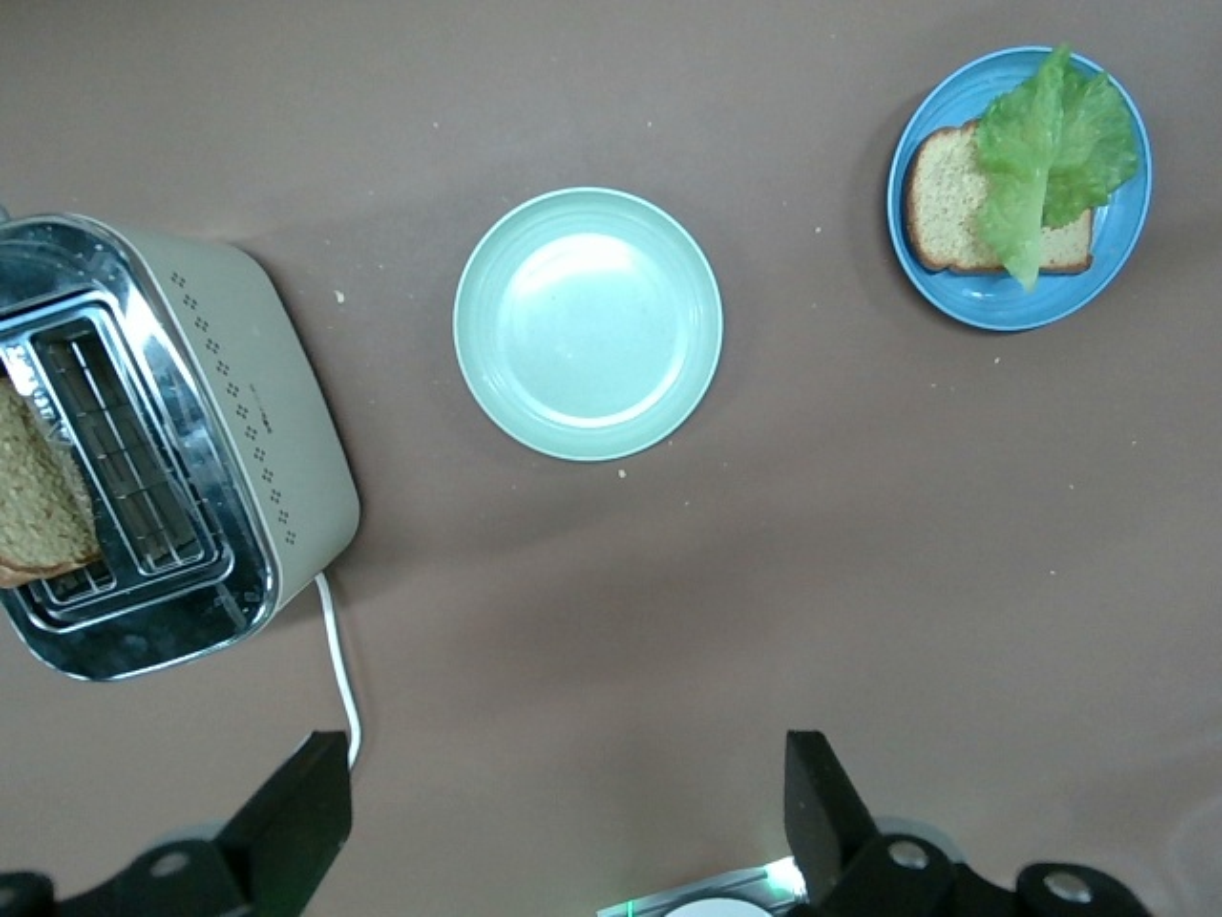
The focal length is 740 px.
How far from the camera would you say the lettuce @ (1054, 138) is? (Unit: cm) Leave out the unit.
52
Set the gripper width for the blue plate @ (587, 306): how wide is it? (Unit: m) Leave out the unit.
0.20
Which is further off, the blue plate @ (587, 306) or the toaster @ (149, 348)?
blue plate
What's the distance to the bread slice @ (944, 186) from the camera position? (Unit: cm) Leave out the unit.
54
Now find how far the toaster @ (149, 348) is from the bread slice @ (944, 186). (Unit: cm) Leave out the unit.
53
